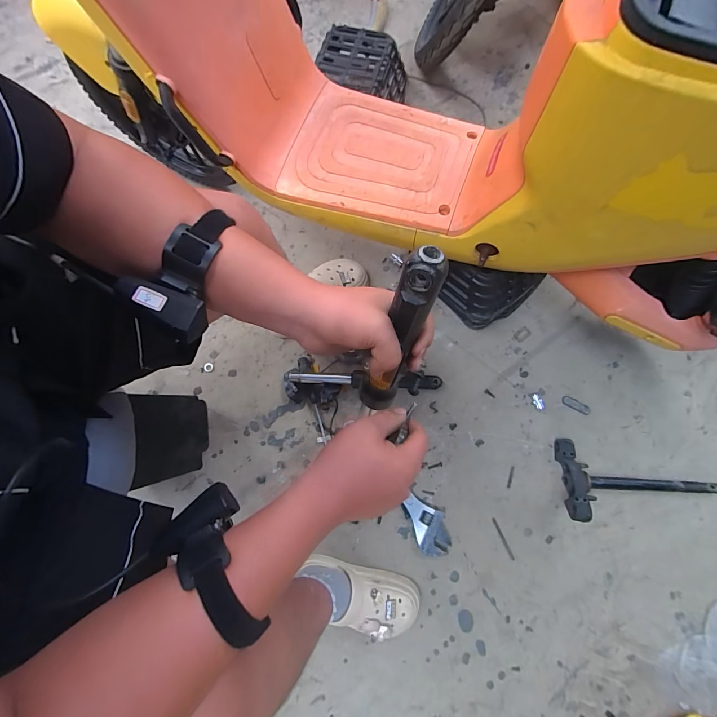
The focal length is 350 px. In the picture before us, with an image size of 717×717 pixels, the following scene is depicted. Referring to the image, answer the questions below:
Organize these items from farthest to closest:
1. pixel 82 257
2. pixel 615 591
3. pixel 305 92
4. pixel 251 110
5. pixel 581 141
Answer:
1. pixel 615 591
2. pixel 305 92
3. pixel 251 110
4. pixel 581 141
5. pixel 82 257

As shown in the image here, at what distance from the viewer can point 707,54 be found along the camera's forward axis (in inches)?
11.44

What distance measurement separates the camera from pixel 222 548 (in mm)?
271

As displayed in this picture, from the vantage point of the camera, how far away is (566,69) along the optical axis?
354mm

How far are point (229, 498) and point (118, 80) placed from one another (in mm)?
754

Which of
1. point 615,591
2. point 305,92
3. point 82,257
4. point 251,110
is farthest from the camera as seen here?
point 615,591

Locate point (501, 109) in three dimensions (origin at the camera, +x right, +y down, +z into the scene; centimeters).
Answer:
(42.7, -74.6, 104.0)

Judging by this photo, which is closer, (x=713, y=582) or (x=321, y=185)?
(x=321, y=185)

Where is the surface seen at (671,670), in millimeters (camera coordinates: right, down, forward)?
(651, 649, 724)

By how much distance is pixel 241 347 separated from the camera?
34.25 inches

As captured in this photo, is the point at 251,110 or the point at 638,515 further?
the point at 638,515

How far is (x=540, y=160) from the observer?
17.51 inches

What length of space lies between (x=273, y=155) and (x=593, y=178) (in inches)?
20.36

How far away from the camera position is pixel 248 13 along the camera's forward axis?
52.6cm

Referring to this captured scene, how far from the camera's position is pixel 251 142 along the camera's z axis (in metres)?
0.602

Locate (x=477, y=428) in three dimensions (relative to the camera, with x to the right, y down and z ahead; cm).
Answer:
(28.7, 16.9, 83.7)

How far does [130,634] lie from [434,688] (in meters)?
0.751

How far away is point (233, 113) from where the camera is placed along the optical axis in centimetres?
56.2

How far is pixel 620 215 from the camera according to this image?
0.431m

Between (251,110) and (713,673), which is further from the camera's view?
(713,673)

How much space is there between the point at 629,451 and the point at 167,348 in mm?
995

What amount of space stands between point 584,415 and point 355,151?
792mm

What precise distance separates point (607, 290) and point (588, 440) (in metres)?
0.406
